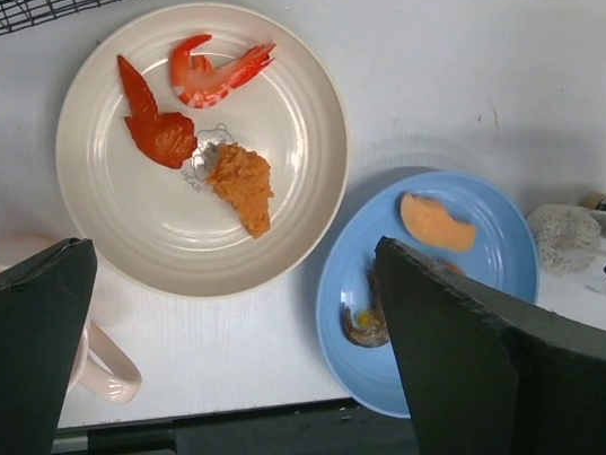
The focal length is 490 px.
The gripper lines up with the cream plate @ (166,232) by moving to the left.
The gripper is, relative to the shrimp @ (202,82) in this image, on the right.
the on-screen vertical direction for getting the cream plate @ (166,232) to the shrimp is up
